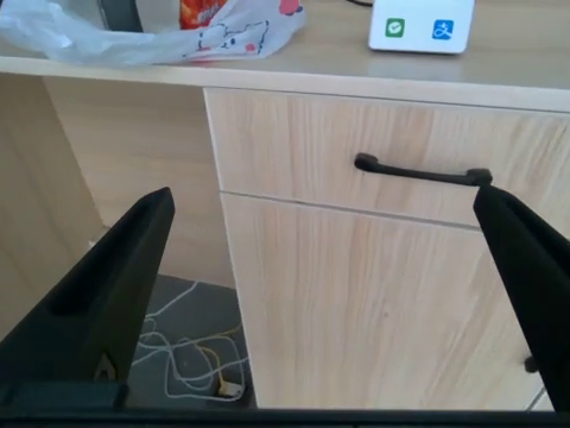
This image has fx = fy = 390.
- Which has the lower depth value, the spot at (494,55) or the spot at (0,143)? Answer in JSON.
- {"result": "spot at (494,55)"}
- Which has the lower depth value, the spot at (409,322) or the spot at (412,81)? Answer in JSON.
- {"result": "spot at (412,81)"}
- Which has the lower depth value, the spot at (330,182) or the spot at (208,372)? Answer in JSON.
- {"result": "spot at (330,182)"}
- Taking 300 centimetres as the threshold, is the spot at (30,219) beyond it from the camera? Answer in JSON.
- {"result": false}
